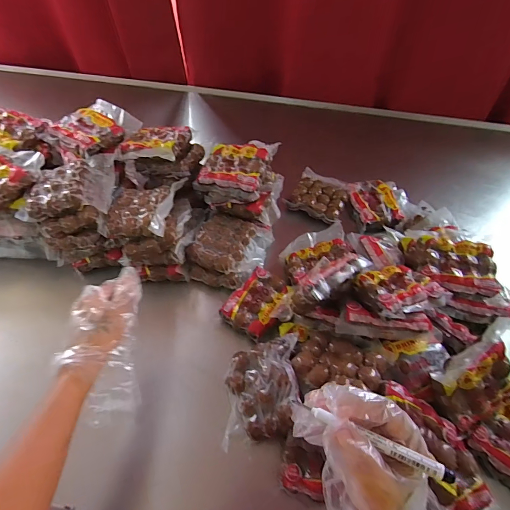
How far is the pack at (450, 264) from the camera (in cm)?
57.4
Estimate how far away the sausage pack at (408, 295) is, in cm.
51.9
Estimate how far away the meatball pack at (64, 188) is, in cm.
59.1
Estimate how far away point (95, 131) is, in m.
0.655
